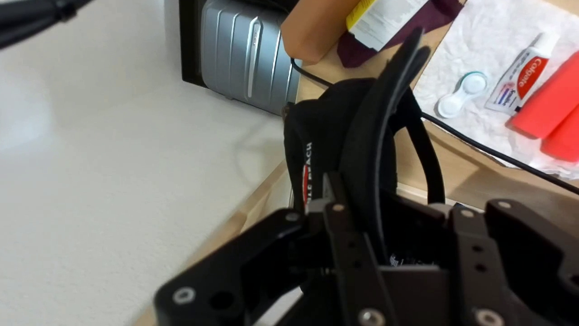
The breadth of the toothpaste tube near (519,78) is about 32 mm.
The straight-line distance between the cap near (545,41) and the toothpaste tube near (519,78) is 44 mm.
